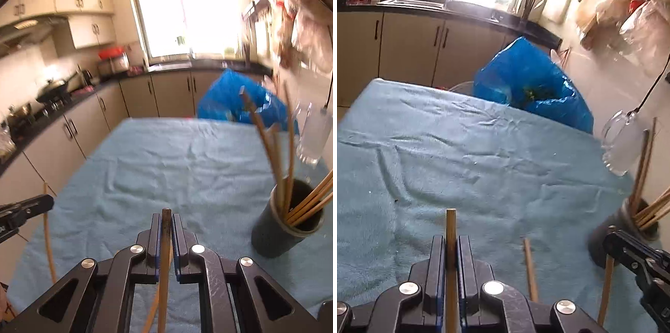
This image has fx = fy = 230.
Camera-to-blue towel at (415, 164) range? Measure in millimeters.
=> 323 millimetres.
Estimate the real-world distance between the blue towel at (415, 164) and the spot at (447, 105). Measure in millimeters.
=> 190 millimetres.
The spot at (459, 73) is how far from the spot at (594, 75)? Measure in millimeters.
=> 824 millimetres.
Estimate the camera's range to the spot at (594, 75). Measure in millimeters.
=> 982 millimetres.
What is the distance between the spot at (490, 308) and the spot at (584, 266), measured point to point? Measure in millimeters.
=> 296 millimetres.
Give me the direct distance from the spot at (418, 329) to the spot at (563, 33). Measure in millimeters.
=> 1578 millimetres.
